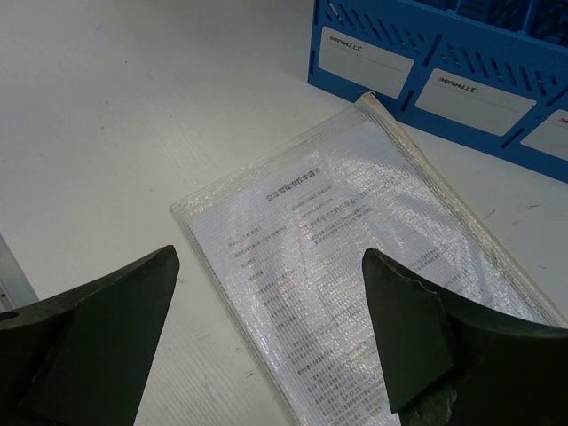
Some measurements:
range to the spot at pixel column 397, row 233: 32.0 cm.
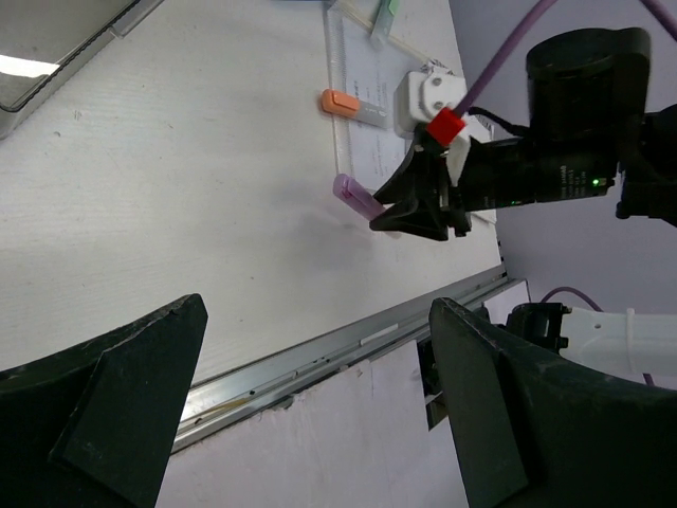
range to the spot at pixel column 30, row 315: 24.7 cm.
